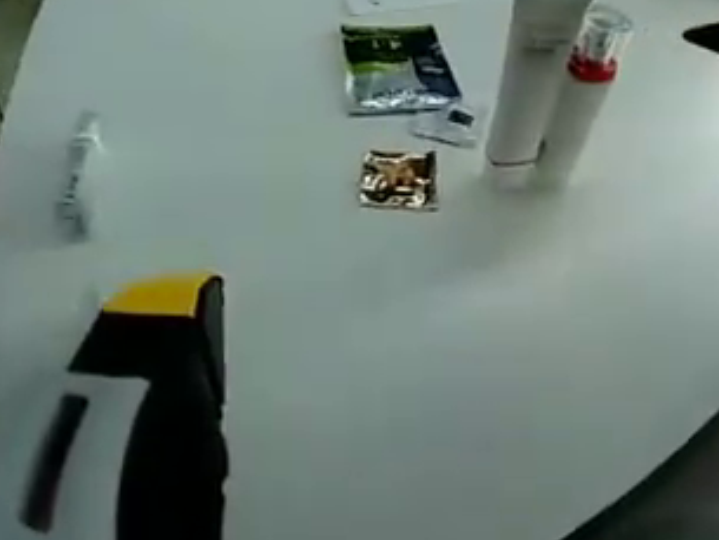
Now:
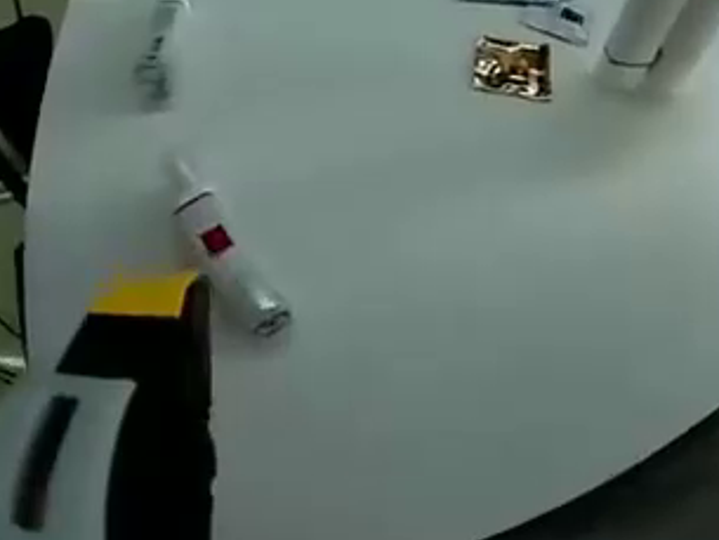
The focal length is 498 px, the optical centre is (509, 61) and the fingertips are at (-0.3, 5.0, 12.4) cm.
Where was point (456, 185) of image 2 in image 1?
[347, 300]
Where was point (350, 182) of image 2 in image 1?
[250, 304]
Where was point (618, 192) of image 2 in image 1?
[508, 290]
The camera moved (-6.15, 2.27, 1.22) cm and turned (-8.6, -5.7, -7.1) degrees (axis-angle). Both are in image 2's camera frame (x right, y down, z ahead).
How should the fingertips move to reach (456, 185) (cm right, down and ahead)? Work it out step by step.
Match in image 1: (347, 300)
Lens distortion: too large to triangulate
Depth by eye ≈ 32.1 cm
Right of the camera ≈ -3.5 cm
Down from the camera ≈ 8.2 cm
From the fingertips = (right, down, depth) − fingertips = (-3.5, 8.2, 32.1) − (-0.3, 5.0, 12.4) = (-3.2, 3.2, 19.7) cm
Between the fingers? no
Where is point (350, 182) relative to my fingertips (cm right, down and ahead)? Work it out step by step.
Match in image 1: (250, 304)
Lens distortion: too large to triangulate
Depth by eye ≈ 30.1 cm
Right of the camera ≈ -10.2 cm
Down from the camera ≈ 7.8 cm
From the fingertips = (right, down, depth) − fingertips = (-10.2, 7.8, 30.1) − (-0.3, 5.0, 12.4) = (-9.9, 2.8, 17.7) cm
Between the fingers? no
